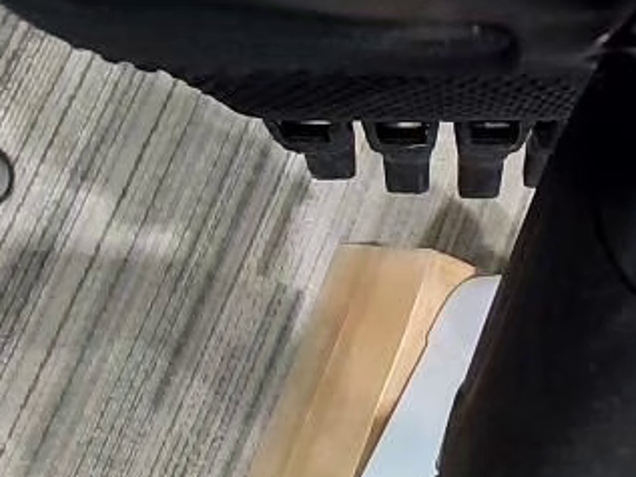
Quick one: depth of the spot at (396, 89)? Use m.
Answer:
0.095 meters from the camera.
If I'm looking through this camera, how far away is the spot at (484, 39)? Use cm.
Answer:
Approximately 6.0 centimeters.
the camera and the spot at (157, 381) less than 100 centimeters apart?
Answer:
yes
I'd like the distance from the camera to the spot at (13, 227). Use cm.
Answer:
I'd estimate 52.8 centimeters.
